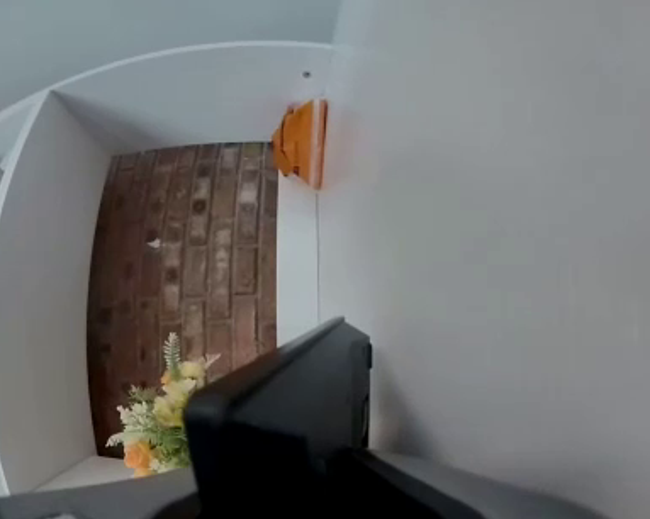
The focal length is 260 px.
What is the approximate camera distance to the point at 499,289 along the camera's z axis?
0.072m

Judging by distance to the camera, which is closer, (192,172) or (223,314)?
(223,314)

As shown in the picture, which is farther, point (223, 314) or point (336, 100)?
point (223, 314)

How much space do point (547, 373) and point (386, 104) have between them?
0.624 feet

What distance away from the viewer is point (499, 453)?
56 millimetres

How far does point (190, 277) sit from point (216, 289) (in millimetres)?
69

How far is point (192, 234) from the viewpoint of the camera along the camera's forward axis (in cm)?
58.7

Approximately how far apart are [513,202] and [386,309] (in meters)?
0.109

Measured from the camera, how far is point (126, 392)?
17.57 inches

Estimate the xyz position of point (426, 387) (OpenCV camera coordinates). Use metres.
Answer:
(0.049, 0.059, 0.105)

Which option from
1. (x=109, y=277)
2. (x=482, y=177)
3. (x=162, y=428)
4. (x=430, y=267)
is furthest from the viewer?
(x=109, y=277)

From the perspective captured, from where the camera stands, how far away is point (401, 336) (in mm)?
138

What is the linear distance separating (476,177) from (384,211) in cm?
9.0

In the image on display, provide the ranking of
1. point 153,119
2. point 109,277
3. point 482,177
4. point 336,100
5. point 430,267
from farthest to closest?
point 109,277 → point 153,119 → point 336,100 → point 430,267 → point 482,177

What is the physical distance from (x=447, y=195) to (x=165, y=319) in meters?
0.605

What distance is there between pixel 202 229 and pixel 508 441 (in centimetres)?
65.7

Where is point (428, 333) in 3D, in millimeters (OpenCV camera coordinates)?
(49, 33, 111)

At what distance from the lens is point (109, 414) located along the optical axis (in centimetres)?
42.0

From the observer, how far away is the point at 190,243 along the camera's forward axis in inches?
22.82

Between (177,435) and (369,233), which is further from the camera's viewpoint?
(177,435)

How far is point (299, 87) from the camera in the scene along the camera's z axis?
455 millimetres

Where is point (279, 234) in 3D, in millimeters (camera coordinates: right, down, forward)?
(-90, -50, 510)

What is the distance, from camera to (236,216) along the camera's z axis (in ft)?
2.023
